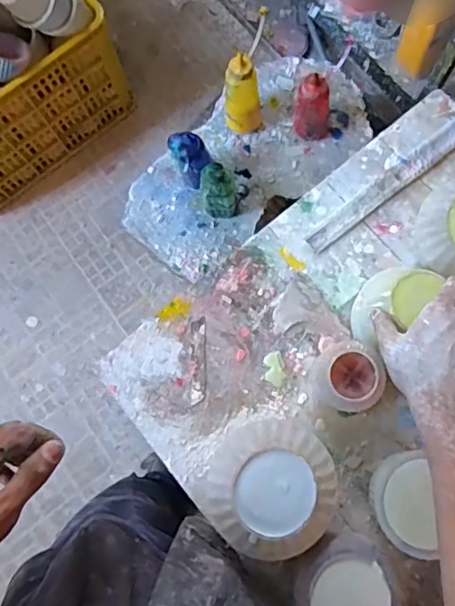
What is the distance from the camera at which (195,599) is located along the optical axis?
47.5cm

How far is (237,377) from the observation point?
66.7 centimetres

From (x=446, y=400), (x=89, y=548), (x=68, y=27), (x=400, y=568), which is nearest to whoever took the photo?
(x=446, y=400)

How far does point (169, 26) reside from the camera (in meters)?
1.599

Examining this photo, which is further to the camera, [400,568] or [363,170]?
[363,170]

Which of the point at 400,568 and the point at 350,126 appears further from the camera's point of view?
the point at 350,126

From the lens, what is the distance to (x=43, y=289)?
145.8cm

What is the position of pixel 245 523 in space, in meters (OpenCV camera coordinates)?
(0.018, 0.207, 0.535)

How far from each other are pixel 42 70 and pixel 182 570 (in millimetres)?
1084

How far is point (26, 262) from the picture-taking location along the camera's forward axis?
4.825 feet

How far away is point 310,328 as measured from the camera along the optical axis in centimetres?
67.0

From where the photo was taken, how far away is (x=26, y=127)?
1319 mm

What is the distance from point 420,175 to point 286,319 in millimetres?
260

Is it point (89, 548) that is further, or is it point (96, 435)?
point (96, 435)

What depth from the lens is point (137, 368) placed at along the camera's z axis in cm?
67.5

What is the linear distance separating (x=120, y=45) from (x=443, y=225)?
132.8 cm

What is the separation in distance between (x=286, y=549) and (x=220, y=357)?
0.226m

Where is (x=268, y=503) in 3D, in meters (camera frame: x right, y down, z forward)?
(0.040, 0.191, 0.537)

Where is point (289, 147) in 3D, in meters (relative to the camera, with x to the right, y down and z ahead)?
(0.129, -0.323, 1.105)

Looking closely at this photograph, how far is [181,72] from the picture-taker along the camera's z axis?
5.212 feet

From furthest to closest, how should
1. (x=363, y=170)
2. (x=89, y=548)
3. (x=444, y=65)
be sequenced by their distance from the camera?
1. (x=444, y=65)
2. (x=363, y=170)
3. (x=89, y=548)

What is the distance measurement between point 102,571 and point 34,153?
46.07 inches

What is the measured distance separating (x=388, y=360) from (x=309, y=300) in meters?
0.182
